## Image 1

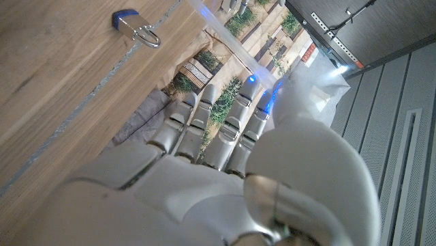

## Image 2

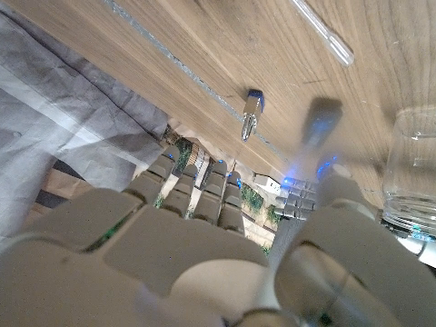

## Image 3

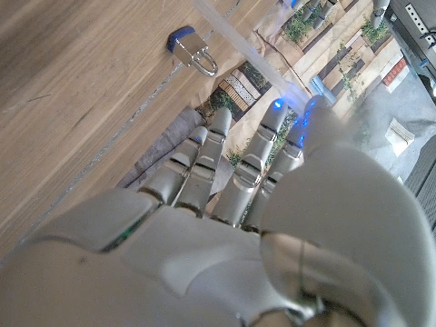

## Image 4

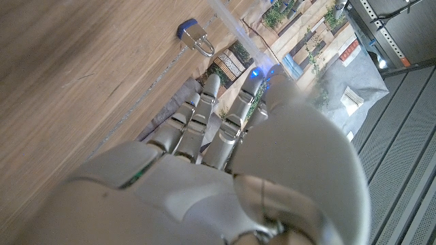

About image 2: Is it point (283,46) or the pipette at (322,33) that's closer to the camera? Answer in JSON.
{"estimate": "pipette at (322,33)"}
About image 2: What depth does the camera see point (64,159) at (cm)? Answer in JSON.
{"estimate_cm": 49.0}
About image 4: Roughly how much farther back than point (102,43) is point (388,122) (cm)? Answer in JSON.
{"estimate_cm": 131.4}
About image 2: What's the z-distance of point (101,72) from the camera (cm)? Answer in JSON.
{"estimate_cm": 50.4}
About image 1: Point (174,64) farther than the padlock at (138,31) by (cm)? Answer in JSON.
{"estimate_cm": 38.0}
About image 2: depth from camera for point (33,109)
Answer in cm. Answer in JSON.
{"estimate_cm": 42.6}
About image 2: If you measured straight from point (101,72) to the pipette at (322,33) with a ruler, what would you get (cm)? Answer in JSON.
{"estimate_cm": 49.9}
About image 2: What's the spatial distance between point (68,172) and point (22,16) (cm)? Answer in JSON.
{"estimate_cm": 30.0}
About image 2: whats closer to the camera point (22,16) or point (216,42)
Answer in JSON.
{"estimate": "point (216,42)"}
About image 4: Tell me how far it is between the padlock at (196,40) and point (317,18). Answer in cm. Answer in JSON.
{"estimate_cm": 83.1}
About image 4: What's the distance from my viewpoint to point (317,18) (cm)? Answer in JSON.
{"estimate_cm": 79.6}
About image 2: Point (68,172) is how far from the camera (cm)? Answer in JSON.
{"estimate_cm": 49.2}
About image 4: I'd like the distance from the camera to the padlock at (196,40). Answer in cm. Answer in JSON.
{"estimate_cm": 30.0}
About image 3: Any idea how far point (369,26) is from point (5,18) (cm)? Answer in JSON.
{"estimate_cm": 109.2}
